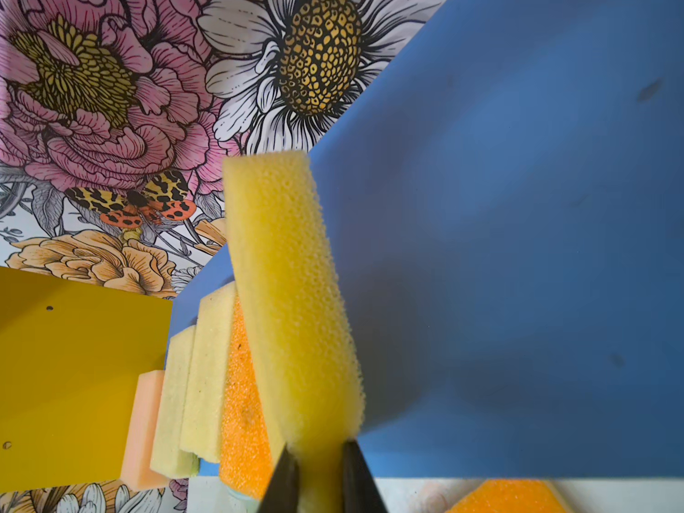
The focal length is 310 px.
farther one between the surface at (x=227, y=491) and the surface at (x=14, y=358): the surface at (x=227, y=491)
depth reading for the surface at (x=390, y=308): 0.143 metres
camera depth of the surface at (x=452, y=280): 0.125 metres
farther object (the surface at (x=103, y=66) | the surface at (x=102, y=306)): the surface at (x=102, y=306)
